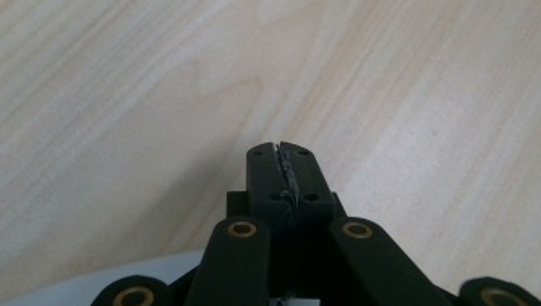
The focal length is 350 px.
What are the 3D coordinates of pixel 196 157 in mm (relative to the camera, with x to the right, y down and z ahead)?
(-25, 2, 118)

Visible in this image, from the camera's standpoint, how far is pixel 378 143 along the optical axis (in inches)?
5.30

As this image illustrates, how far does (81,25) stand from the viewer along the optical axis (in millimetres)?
117

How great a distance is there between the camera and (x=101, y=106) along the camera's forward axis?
0.113m

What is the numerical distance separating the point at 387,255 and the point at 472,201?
92 millimetres

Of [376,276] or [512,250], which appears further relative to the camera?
[512,250]

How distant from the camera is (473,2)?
158 millimetres

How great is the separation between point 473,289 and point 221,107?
3.53 inches

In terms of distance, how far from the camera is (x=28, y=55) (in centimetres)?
11.1

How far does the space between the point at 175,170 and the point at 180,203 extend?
1.1cm

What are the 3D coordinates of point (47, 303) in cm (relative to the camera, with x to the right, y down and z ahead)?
(-6.6, 4.5, 10.0)

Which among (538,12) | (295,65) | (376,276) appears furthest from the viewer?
(538,12)

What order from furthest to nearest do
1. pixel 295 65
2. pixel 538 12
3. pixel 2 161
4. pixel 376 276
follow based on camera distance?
pixel 538 12
pixel 295 65
pixel 2 161
pixel 376 276

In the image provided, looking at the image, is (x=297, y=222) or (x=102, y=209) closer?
(x=297, y=222)

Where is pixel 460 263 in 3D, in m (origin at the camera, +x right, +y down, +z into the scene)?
(0.069, 0.040, 0.134)

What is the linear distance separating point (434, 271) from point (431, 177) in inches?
1.34

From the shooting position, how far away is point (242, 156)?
0.122 meters

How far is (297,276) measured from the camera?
0.080 meters

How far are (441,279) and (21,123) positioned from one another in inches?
6.02

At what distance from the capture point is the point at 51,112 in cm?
10.9

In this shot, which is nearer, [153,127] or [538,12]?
[153,127]

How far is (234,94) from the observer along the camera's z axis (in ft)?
0.410

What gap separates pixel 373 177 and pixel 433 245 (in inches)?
1.30
